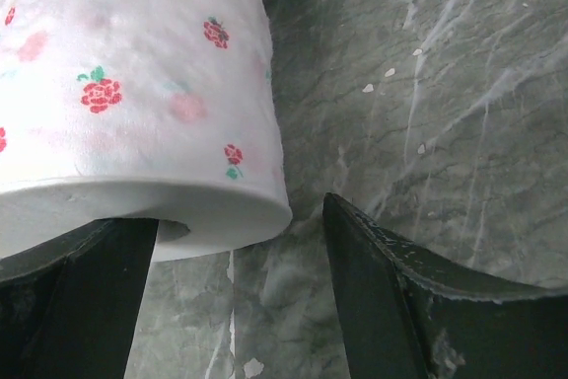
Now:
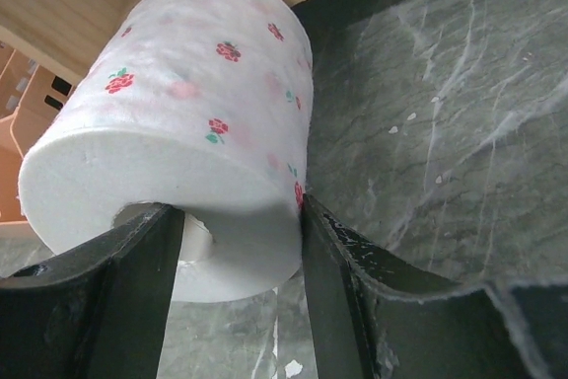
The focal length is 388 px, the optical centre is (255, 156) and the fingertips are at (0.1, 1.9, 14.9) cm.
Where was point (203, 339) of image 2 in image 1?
[148, 333]
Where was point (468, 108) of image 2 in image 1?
[457, 63]
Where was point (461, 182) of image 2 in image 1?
[447, 152]
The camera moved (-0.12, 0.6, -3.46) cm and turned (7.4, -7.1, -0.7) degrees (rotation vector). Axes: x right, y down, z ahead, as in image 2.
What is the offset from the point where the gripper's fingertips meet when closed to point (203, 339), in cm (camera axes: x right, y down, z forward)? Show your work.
Same point in image 1: (148, 333)
Lens distortion: small
Without the rotation = (148, 333) rotated by (-7.4, 7.1, 0.7) degrees = (190, 391)
Disparity in y = 391 - 339 = 52 px
Pixels from centre = 391 - 156 = 235 px
Depth = (focal length * move down - pixels from centre * move ahead) / disparity = (388 * 0.6 - 235 * (-3.46)) / 52 = (232.8 - (-813.1)) / 52 = 1045.9 / 52 = 20.1 cm
Right of the camera = (x - centre x) * depth / focal length = (203 - 255) * 20.1 / 388 = -2.7 cm
Down from the camera = (y - centre y) * depth / focal length = (339 - 156) * 20.1 / 388 = 9.5 cm
From the fingertips = (right, down, depth) - fingertips = (-2.7, 9.5, 20.1) - (0.1, 1.9, 14.9) = (-2.8, 7.6, 5.2) cm
Would the fingertips close on that exact spot? no
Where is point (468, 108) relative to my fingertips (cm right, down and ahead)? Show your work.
Same point in image 1: (457, 63)
Lens distortion: small
Without the rotation = (457, 63) rotated by (-7.4, 7.1, 0.7) degrees = (518, 113)
Disparity in x = 518 - 468 = 50 px
Pixels from centre = 518 - 255 = 263 px
Depth = (focal length * move right - pixels from centre * move ahead) / disparity = (388 * (-0.12) - 263 * (-3.46)) / 50 = (-46.56 - (-909.98)) / 50 = 863.42 / 50 = 17.3 cm
Right of the camera = (x - centre x) * depth / focal length = (468 - 255) * 17.3 / 388 = 9.5 cm
Down from the camera = (y - centre y) * depth / focal length = (108 - 156) * 17.3 / 388 = -2.1 cm
From the fingertips = (right, down, depth) - fingertips = (9.5, -2.1, 17.3) - (0.1, 1.9, 14.9) = (9.4, -4.0, 2.4) cm
Would the fingertips close on that exact spot? no
